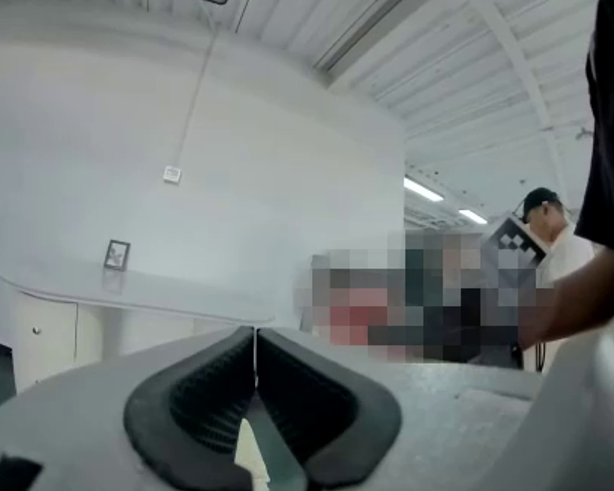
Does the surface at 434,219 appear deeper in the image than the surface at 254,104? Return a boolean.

True

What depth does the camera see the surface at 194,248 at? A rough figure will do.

1.1 m

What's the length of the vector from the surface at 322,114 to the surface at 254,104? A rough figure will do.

0.6 m

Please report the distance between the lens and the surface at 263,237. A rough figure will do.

1.4 m

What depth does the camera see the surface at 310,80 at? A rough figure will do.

1.6 m

